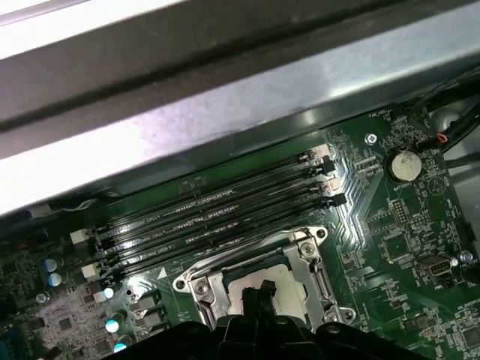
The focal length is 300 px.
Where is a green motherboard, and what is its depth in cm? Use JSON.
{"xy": [355, 178], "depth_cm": 19.4}
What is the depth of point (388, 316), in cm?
19.4
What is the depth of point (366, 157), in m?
0.195
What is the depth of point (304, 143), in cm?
19.1
